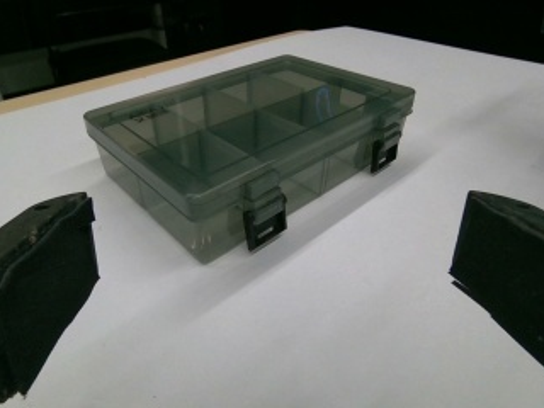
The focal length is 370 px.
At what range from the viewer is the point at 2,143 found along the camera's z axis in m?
0.299

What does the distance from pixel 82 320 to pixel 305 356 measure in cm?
10.4

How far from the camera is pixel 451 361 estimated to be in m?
0.161

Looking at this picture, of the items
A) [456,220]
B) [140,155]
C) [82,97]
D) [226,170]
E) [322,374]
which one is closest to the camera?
[322,374]

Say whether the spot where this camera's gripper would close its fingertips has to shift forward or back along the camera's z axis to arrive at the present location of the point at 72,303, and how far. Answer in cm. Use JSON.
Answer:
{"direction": "back", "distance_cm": 3.5}

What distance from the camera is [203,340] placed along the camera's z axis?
16.3cm

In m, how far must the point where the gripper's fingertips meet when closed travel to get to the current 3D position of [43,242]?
0.064

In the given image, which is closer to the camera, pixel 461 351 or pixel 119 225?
pixel 461 351

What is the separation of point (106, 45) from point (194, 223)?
1394mm

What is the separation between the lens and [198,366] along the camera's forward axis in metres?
0.153

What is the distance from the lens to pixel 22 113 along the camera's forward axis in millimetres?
347

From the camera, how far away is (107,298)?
0.178 m

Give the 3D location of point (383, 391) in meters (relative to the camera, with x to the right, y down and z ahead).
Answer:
(0.044, 0.075, 0.149)

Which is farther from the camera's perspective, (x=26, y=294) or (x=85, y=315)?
(x=85, y=315)

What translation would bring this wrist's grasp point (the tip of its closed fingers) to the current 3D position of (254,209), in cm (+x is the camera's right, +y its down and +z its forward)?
(-1.2, 0.1, 7.7)

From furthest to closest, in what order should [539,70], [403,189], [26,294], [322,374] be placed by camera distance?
[539,70]
[403,189]
[322,374]
[26,294]

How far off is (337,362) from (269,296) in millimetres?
44

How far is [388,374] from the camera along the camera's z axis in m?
0.155

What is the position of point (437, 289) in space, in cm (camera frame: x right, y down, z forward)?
(8.4, 4.4, 19.2)

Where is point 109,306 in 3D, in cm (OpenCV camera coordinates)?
(-7.9, 5.0, 17.4)

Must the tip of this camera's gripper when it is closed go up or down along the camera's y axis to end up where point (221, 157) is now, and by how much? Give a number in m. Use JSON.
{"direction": "up", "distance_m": 0.031}

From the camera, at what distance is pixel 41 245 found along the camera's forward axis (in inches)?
2.70

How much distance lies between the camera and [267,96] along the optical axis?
0.316 metres

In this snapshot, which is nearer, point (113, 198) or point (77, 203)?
point (77, 203)

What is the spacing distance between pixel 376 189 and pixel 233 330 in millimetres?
146

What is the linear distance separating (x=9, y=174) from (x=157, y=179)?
0.514 ft

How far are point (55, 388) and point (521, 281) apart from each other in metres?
0.163
